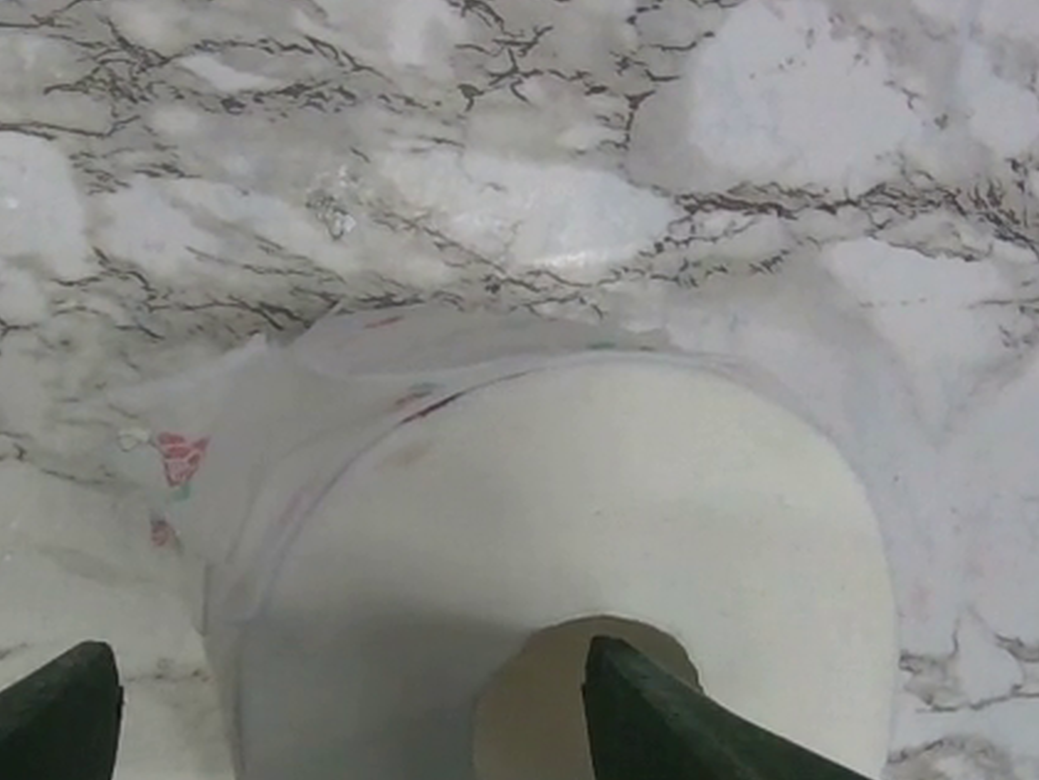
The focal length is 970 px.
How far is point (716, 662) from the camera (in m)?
0.14
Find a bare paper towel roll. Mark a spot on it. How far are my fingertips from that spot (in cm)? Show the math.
Where the fingertips would meet: pixel (349, 664), depth: about 14.9 cm
Bare paper towel roll: pixel (428, 492), depth: about 12.4 cm
Forward = object depth - fingertip depth = 12.4 - 14.9 = -2.5 cm
Right of the fingertips: about 1.1 cm
Down from the fingertips: about -2.5 cm
Straight-line distance = sqrt(forward^2 + right^2 + down^2) = sqrt((-2.5)^2 + 1.1^2 + (-2.5)^2) = 3.7 cm
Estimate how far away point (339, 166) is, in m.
0.22
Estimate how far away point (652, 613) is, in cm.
13.8
